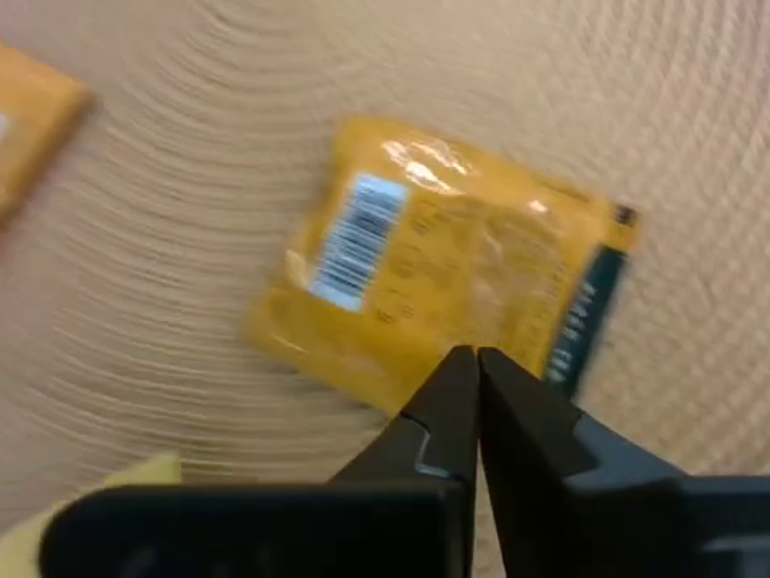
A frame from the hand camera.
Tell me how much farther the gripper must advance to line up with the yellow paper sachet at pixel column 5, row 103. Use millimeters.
40 millimeters
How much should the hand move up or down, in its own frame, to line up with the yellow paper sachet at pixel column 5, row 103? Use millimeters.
53 millimeters up
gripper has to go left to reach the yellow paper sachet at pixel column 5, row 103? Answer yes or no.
Yes
